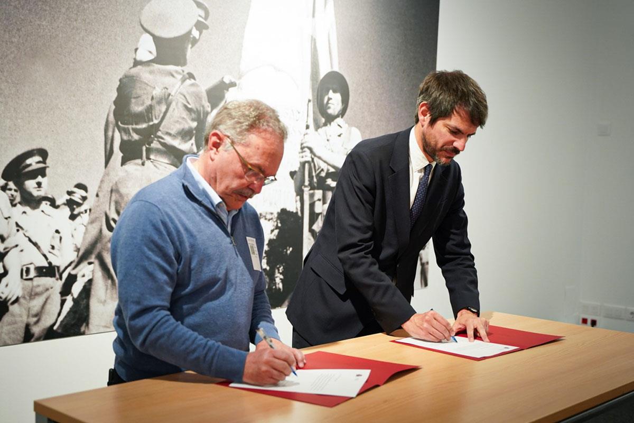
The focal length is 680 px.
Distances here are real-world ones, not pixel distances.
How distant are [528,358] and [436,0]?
3201 mm

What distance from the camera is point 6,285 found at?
2.62m

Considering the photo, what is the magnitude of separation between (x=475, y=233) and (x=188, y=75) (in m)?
3.00

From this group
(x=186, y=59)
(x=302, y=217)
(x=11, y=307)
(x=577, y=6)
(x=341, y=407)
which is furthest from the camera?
(x=577, y=6)

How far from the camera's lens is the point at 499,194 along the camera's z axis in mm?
5637

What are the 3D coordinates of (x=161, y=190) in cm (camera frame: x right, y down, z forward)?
(-40, -5, 175)

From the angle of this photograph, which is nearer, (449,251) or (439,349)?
(439,349)

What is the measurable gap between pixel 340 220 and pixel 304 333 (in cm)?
45

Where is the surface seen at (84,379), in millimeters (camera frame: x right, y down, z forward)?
(-1028, 743, 2994)

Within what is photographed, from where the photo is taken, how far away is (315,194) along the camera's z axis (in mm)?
3922

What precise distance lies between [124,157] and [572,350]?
198 centimetres

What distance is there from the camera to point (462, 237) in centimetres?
277

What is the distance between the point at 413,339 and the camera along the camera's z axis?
90.9 inches

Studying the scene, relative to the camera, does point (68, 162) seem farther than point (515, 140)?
No

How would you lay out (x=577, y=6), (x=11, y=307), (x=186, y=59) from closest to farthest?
(x=11, y=307), (x=186, y=59), (x=577, y=6)

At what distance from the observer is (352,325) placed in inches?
95.0

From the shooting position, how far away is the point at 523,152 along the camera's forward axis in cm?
589

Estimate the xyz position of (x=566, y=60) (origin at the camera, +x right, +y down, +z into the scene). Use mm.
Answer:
(2321, -1407, 6289)

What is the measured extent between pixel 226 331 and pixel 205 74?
1.79m

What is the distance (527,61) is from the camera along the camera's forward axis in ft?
19.2

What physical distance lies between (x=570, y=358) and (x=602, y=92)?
5021 mm

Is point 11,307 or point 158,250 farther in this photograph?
point 11,307

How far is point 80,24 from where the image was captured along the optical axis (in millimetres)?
2791
